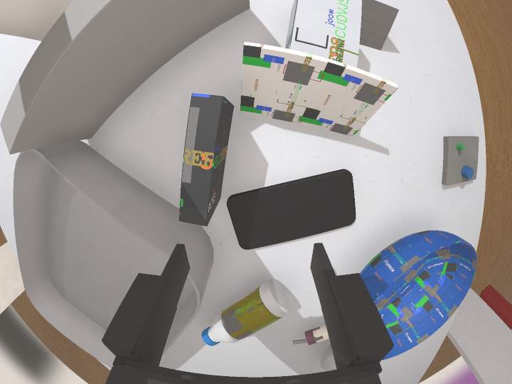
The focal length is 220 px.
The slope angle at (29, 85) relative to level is 0°.
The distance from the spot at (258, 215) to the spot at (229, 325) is 151 millimeters.
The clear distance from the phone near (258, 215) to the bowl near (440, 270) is 53 millimeters.
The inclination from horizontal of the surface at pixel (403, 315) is 50°.
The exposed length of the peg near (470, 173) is 13 millimeters.
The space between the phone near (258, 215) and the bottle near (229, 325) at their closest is 45 millimeters.
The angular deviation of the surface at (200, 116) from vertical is 90°.
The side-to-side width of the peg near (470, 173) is 18 millimeters.
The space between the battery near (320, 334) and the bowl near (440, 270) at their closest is 23 millimeters.
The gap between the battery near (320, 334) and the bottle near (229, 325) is 89 millimeters.
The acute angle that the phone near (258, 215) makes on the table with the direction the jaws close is 13°.
